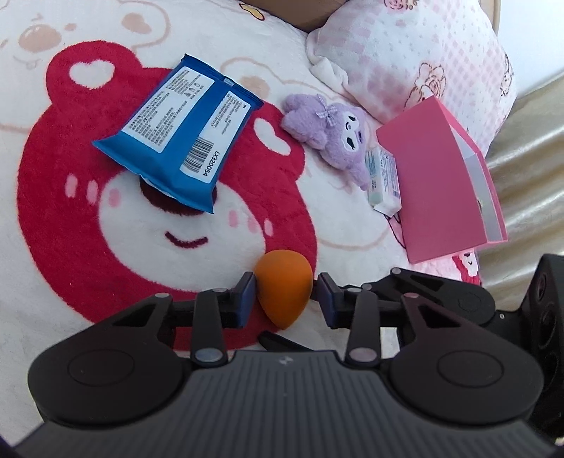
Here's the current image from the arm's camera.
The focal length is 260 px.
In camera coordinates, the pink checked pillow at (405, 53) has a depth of 294 mm.
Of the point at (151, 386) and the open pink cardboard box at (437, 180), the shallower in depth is the point at (151, 386).
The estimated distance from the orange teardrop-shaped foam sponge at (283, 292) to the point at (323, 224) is 99 mm.
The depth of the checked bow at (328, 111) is 232 mm.
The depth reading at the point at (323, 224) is 225 mm.
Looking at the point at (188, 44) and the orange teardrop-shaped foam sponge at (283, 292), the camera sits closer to the orange teardrop-shaped foam sponge at (283, 292).
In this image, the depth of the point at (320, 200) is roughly 234 mm.
